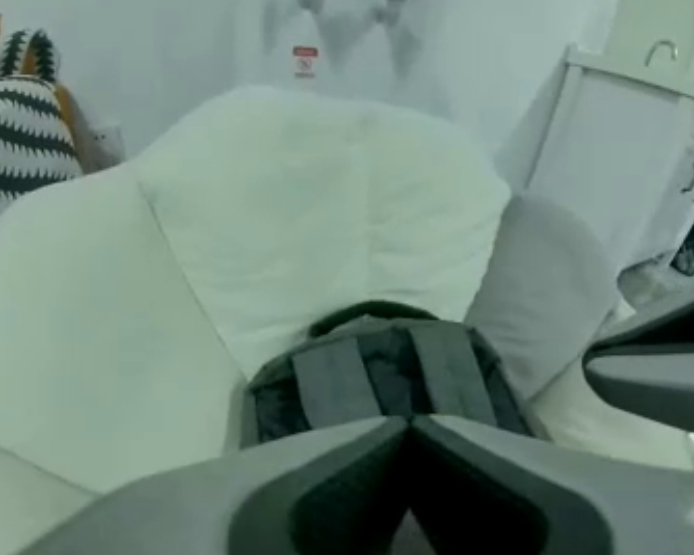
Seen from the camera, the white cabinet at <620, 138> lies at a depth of 28 inches.
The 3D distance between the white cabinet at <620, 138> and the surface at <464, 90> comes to 21 inches.
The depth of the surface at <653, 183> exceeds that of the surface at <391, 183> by 12 inches.
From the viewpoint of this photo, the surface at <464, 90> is 31 inches away.
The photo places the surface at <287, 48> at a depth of 15 inches.
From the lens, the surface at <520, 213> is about 16 inches away.
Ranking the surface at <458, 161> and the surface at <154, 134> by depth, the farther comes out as the surface at <154, 134>.
